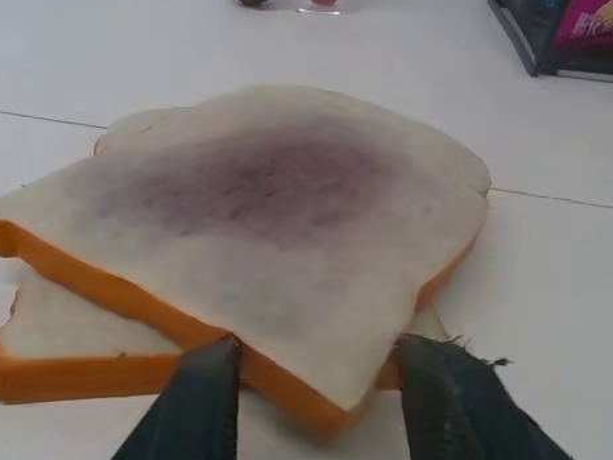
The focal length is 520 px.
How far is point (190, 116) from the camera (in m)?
0.183
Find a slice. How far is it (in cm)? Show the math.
Location: (62, 348)
Edges: (0, 328), (139, 393)
Span in the image = √((139 − 0)² + (393 − 328)²) = 153 px
Physical span ≈ 3.7 cm
Distance = focal length × physical span / span in the image = 520 × 3.7 / 153 = 12.6 cm
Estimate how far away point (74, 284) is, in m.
0.130
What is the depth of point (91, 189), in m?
0.146
